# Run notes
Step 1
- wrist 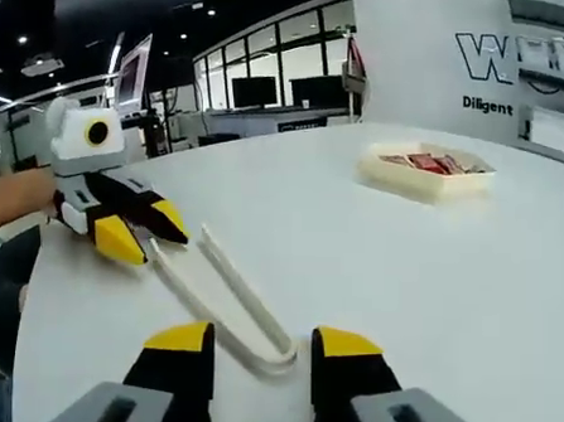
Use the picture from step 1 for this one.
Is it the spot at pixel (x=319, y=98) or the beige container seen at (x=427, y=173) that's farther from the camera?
The spot at pixel (x=319, y=98).
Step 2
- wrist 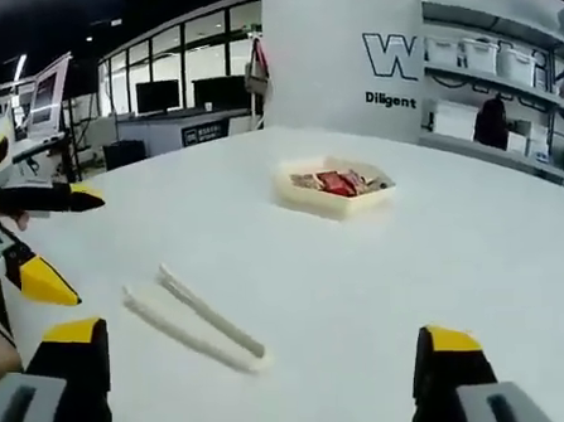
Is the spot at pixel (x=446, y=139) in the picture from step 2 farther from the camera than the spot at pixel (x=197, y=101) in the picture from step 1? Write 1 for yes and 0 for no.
0
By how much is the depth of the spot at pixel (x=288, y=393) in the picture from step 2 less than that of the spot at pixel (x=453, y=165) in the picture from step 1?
171 millimetres.
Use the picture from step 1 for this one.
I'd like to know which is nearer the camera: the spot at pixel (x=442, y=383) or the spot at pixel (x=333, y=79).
The spot at pixel (x=442, y=383).
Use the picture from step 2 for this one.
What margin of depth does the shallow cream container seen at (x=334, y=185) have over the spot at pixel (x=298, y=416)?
279 millimetres.
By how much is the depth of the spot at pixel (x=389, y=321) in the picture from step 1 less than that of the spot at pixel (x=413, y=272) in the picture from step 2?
132 millimetres.
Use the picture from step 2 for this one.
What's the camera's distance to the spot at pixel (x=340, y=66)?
2304 millimetres.
